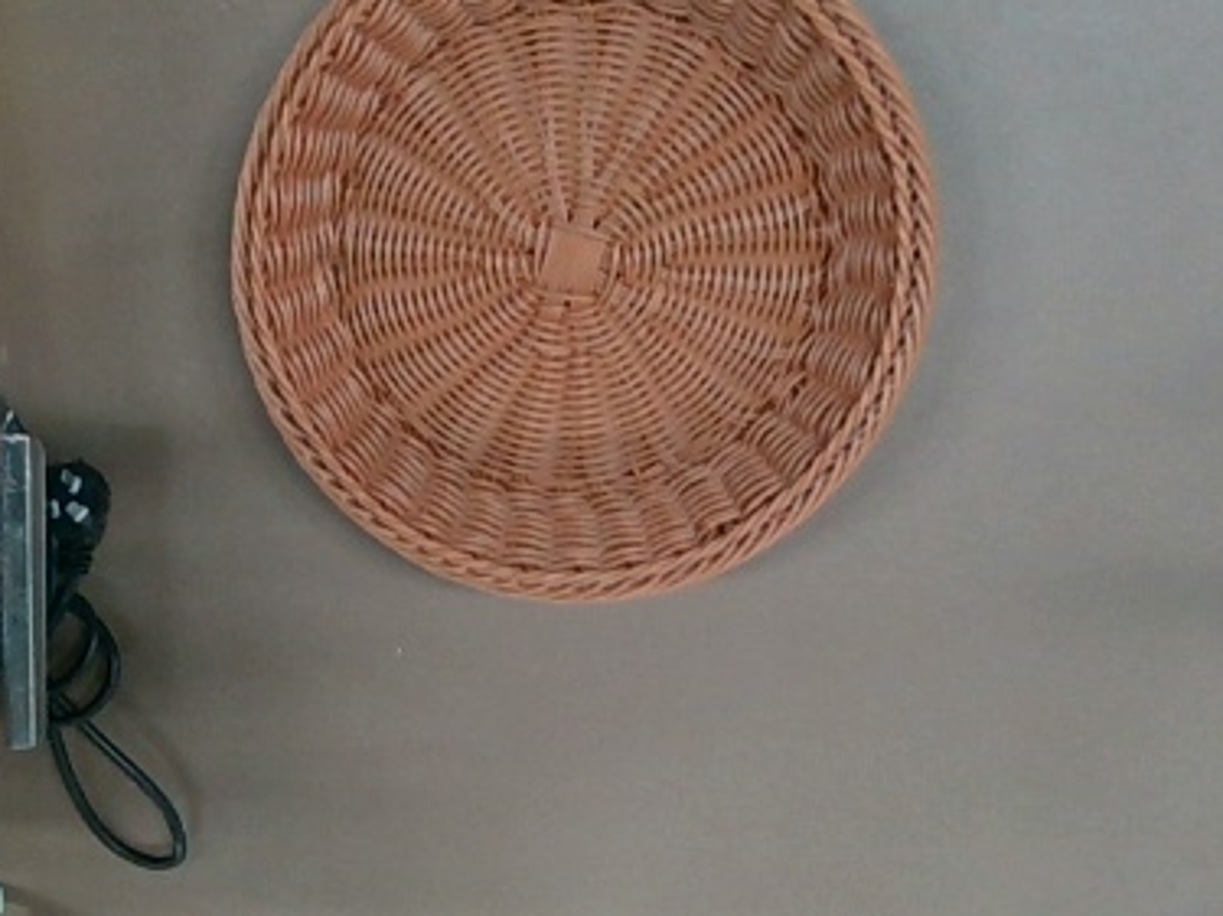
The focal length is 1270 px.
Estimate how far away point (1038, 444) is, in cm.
58.3
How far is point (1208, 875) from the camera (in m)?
0.63
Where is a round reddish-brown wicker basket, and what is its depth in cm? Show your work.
Pixel: (588, 193)
Opposite edges: (236, 242), (934, 242)
Size in the image = 934 - 236 = 698 px
Real size: about 28.9 cm
Depth = focal length * real size / size in the image = 1270 * 28.9 / 698 = 52.6 cm
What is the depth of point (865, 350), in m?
0.54
